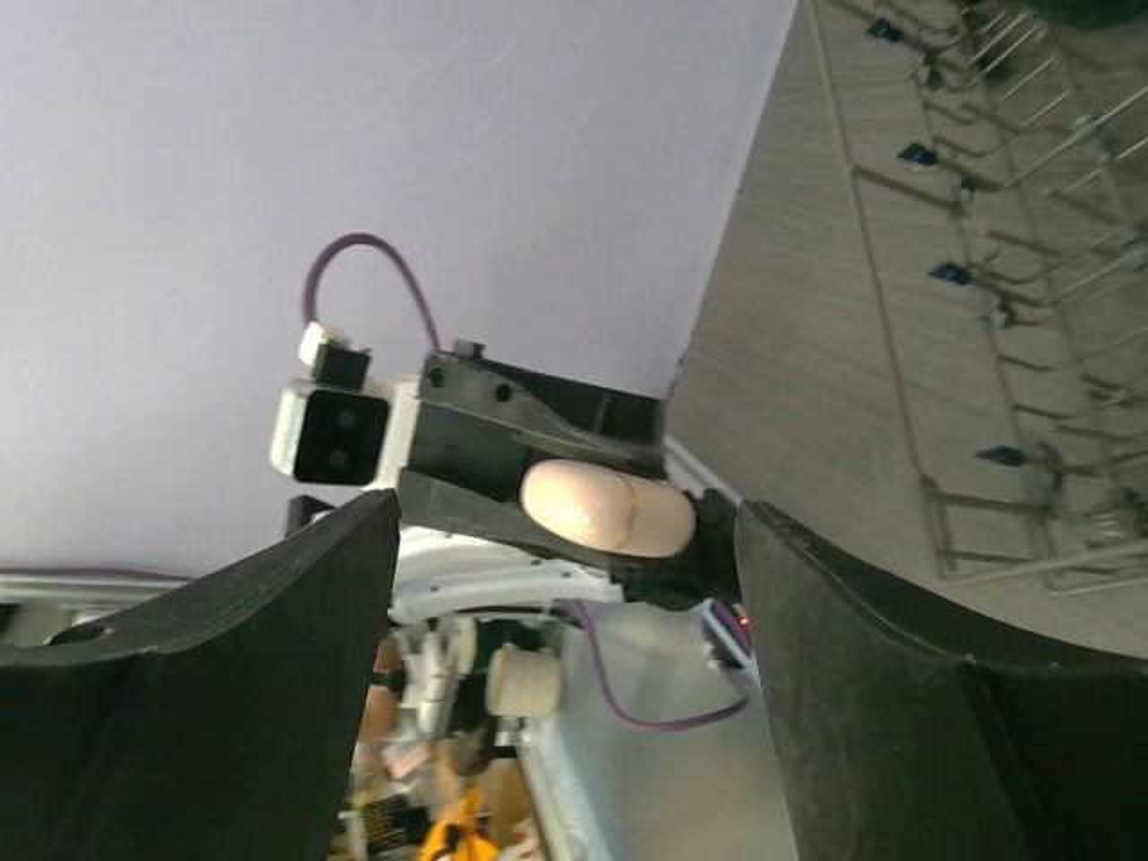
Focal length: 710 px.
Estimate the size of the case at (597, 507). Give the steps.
True size ≈ 5.7 cm
Edges: (520, 488), (692, 532)
Size in pixels = √((692 - 520)² + (532 - 488)²) = 178 px
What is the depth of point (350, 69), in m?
0.657
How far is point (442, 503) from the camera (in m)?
0.282
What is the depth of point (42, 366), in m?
0.669
